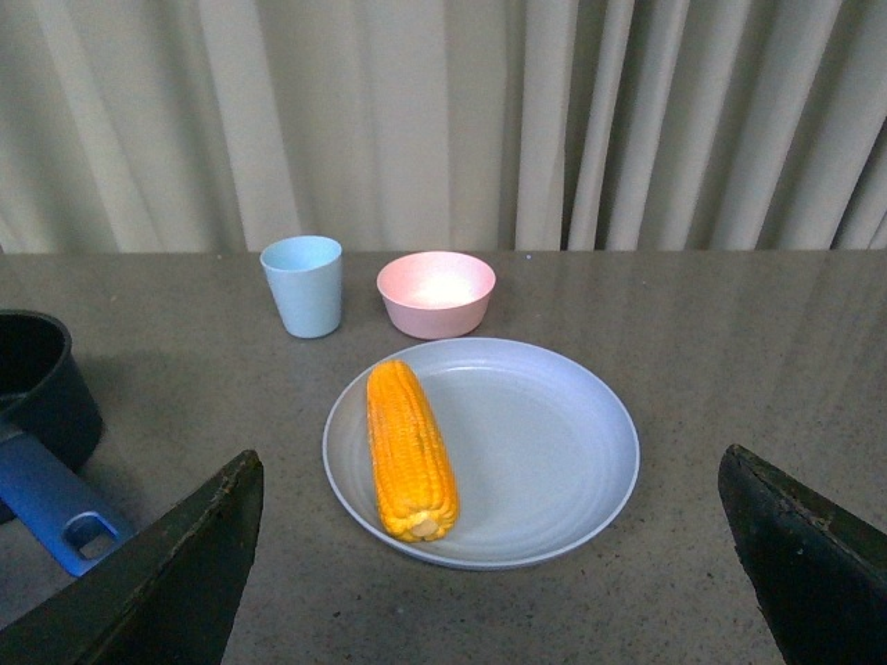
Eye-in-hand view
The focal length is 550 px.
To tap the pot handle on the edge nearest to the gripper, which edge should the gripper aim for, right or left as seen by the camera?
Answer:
Right.
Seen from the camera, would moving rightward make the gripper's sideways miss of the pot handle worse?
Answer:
Yes.
